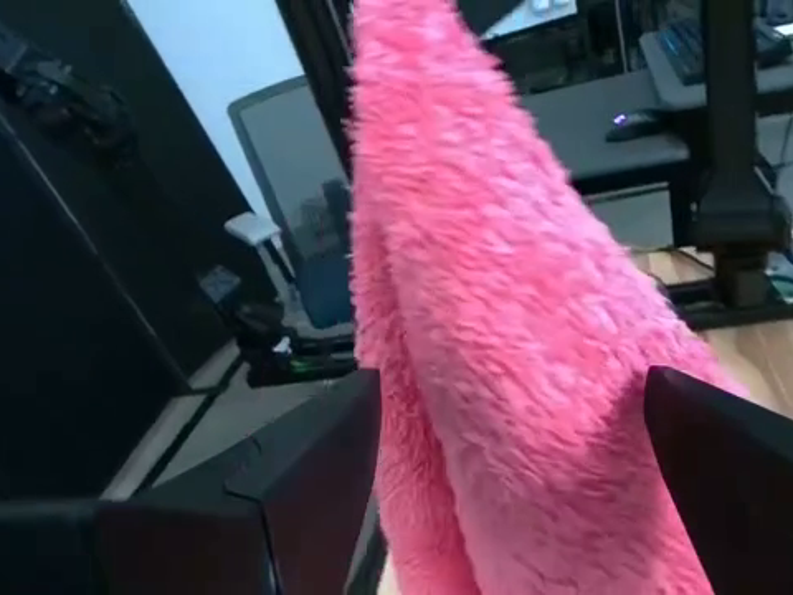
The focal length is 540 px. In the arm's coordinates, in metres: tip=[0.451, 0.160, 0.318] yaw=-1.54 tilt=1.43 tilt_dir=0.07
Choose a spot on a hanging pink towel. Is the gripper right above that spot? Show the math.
Hanging pink towel: pixel (493, 331)
Spot straight below the gripper: (518, 389)
Gap right in the picture ≈ -0.001 m
Gap up in the picture ≈ 0.003 m
Picture right, in the arm's axes = (cos(yaw), sin(yaw)) = (cos(-1.54), sin(-1.54)) = (0.031, -1.000)
Picture up, in the arm's axes = (-sin(yaw), cos(yaw)) = (1.000, 0.031)
Move = gap right * picture right + gap up * picture up = -0.001 * (0.031, -1.000) + 0.003 * (1.000, 0.031) = (0.003, 0.001) m
Goal = tip + move = (0.451, 0.160) + (0.003, 0.001) = (0.454, 0.161) m
Length of the move = sqrt(0.003^2 + 0.001^2) = 0.003 m
Lined up (within 0.02 m)? 0.003 < 0.02, so yes
